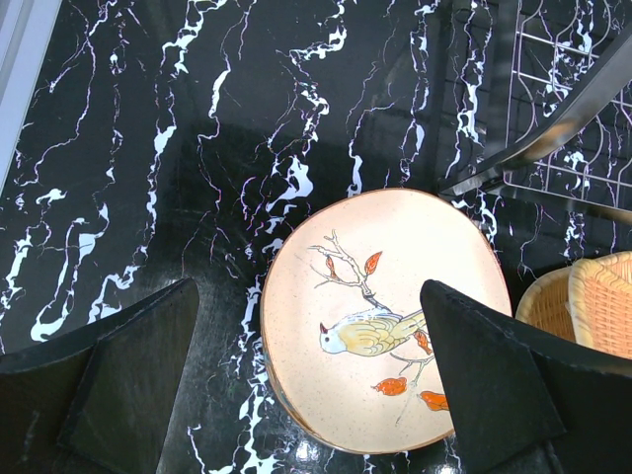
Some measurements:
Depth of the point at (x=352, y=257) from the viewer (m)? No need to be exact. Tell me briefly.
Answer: About 0.31 meters.
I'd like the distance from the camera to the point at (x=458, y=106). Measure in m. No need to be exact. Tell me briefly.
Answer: Close to 0.39 meters.
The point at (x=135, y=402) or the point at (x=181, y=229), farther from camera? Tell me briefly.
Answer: Looks like the point at (x=181, y=229).
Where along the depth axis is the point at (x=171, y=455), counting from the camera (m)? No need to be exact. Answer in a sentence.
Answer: Its depth is about 0.31 meters.
